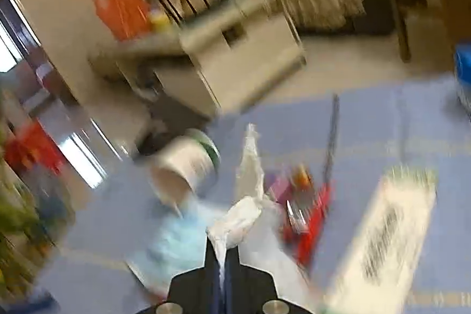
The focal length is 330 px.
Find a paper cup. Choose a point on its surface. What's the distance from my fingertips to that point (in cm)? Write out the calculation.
Where the fingertips would meet: at (220, 251), depth ≈ 12.9 cm
Paper cup: at (179, 168), depth ≈ 34.3 cm
Ahead = object depth - fingertip depth = 34.3 - 12.9 = 21.4 cm
Right of the fingertips ≈ -4.1 cm
Down from the fingertips ≈ -2.8 cm
Distance = √(ahead² + right² + down²) = √(21.4² + (-4.1)² + (-2.8)²) = 22.0 cm
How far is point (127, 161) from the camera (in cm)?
54.6
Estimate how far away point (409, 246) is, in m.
0.213
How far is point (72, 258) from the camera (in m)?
0.402
